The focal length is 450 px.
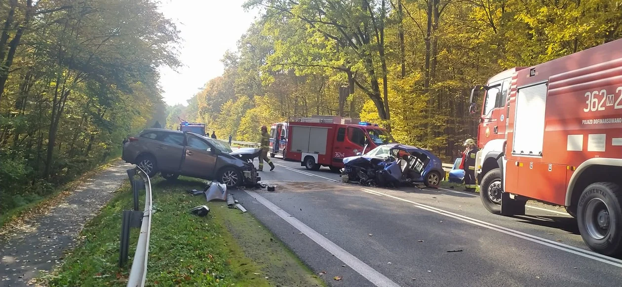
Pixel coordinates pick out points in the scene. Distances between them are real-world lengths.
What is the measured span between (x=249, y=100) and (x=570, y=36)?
183 feet

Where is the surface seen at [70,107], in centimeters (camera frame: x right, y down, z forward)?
(-1217, -183, 2281)

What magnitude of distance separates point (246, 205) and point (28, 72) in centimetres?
1334

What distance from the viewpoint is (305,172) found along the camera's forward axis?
1923 cm

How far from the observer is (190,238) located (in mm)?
6422

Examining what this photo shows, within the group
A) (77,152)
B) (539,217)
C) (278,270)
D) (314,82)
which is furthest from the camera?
(314,82)

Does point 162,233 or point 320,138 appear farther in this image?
point 320,138

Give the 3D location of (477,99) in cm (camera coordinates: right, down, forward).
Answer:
(443, -118, 1198)

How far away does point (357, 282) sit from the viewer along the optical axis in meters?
4.79

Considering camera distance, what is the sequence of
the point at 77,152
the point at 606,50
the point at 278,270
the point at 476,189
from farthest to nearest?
the point at 77,152 > the point at 476,189 > the point at 606,50 > the point at 278,270

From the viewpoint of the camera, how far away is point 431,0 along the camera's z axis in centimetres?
2280

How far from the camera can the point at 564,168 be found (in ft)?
22.5

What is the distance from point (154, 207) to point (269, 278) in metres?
5.10

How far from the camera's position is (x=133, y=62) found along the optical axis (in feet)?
63.0

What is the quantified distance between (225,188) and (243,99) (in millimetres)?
57760

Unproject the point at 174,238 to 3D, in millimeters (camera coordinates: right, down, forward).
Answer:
(-1981, 1370, 6508)

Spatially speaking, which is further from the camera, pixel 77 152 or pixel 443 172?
pixel 77 152

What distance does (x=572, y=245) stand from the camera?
6660 millimetres

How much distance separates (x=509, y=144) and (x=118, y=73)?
15.9 metres

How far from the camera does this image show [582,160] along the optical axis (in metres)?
6.46

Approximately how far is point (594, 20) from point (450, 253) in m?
10.8

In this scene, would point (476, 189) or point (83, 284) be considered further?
point (476, 189)

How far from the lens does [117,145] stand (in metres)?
38.9
